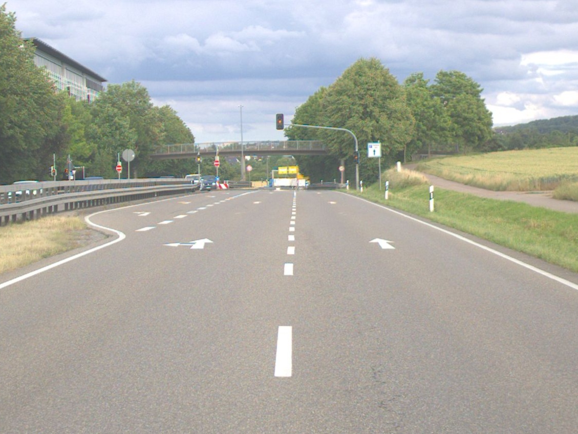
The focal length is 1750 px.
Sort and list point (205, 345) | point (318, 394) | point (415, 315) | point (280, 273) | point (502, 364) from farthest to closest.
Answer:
point (280, 273)
point (415, 315)
point (205, 345)
point (502, 364)
point (318, 394)

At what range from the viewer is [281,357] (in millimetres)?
13865

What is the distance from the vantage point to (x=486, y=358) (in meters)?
14.0

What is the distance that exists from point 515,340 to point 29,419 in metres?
6.05

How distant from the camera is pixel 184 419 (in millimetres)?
10600

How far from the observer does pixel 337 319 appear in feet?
57.3

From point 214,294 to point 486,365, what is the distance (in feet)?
24.3

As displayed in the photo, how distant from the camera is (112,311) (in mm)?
18175

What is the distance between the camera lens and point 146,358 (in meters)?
13.8

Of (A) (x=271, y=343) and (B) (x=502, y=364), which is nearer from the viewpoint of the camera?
(B) (x=502, y=364)

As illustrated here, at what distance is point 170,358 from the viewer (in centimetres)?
1381

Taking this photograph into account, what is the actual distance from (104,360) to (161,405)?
2674 millimetres

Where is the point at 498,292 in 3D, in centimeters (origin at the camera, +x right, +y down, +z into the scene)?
(251, 90, 2109)

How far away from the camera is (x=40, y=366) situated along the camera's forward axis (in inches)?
520

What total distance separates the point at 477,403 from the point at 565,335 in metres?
4.73

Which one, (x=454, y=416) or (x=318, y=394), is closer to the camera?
(x=454, y=416)

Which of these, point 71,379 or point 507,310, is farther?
point 507,310

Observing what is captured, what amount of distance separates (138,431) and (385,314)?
817 centimetres

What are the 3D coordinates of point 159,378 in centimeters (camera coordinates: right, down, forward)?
(-93, 115, 1259)

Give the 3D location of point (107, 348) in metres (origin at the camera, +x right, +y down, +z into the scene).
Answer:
(-1.51, 1.08, 14.60)

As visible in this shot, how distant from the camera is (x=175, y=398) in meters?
11.4

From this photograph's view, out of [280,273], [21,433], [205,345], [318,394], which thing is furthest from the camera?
[280,273]

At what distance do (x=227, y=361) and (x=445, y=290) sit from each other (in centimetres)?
777
